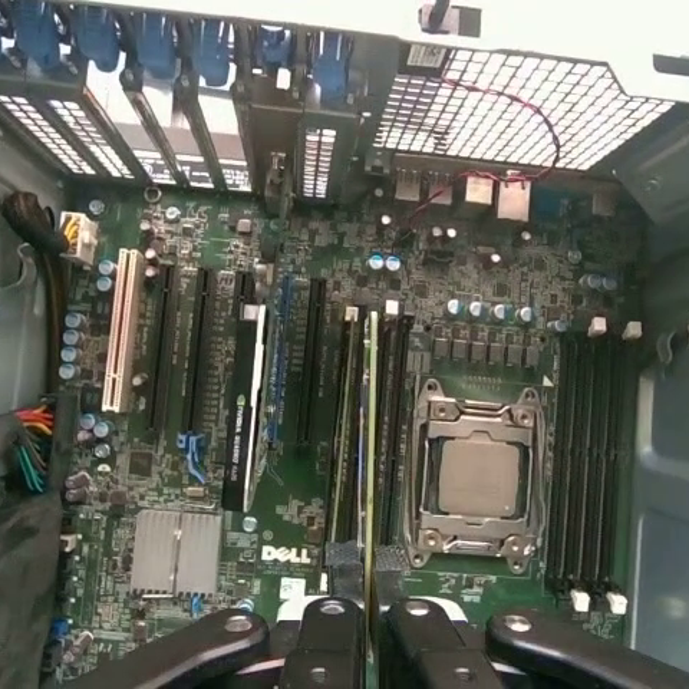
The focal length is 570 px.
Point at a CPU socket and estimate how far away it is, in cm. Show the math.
Position in the image: (471, 501)
Edge pixels: (470, 555), (479, 403)
Size in the image = √((479 − 470)² + (555 − 403)²) = 152 px
Physical size ≈ 8.3 cm
Depth = focal length × physical size ÷ size in the image = 570 × 8.3 ÷ 152 = 31.1 cm
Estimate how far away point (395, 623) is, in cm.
11.5
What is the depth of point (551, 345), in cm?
32.2
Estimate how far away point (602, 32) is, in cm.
17.5
